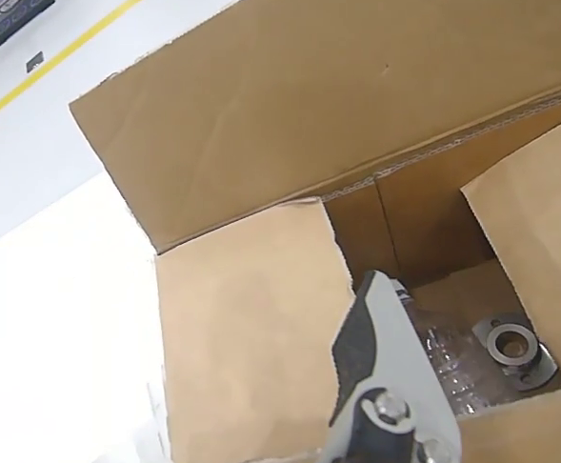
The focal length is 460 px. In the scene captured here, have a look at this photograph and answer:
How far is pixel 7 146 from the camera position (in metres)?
1.872

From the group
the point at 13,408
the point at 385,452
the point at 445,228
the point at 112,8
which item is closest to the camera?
the point at 385,452

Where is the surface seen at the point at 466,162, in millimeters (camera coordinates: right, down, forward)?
(108, -41, 319)

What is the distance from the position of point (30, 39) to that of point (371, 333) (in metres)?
2.859

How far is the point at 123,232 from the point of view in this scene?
0.555 m

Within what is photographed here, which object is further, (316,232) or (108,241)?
(108,241)

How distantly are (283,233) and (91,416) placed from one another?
12.03 inches

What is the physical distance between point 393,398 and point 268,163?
217 millimetres

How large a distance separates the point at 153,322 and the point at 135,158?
240 mm

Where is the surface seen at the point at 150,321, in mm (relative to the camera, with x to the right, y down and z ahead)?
(-136, 98, 477)

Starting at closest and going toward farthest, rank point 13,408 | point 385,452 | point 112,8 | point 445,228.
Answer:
point 385,452 < point 445,228 < point 13,408 < point 112,8

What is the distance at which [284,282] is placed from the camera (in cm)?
28.0

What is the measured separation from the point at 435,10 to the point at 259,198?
0.137 metres

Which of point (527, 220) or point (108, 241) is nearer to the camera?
point (527, 220)

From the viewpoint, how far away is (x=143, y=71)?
0.269 metres

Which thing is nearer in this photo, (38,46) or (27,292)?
(27,292)

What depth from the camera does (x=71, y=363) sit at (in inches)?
18.82

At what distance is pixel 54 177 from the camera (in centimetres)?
163.8

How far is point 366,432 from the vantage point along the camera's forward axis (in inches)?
3.57

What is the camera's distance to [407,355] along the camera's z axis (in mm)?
111

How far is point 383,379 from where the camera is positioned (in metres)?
0.102

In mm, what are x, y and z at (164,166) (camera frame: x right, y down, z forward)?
(-74, -43, 294)

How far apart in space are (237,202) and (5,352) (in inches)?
16.40
